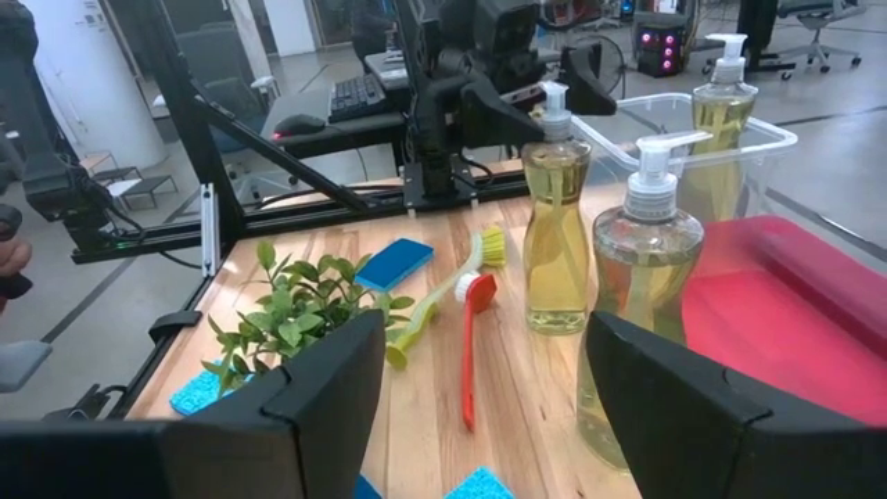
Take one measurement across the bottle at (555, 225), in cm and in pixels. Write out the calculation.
Actual span ≈ 24.6 cm
Endpoints: (554, 333), (557, 84)
Span in pixels = sqrt((557 - 554)^2 + (333 - 84)^2) = 249 px
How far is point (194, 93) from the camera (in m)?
0.650
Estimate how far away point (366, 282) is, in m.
0.610
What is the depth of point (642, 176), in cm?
25.6
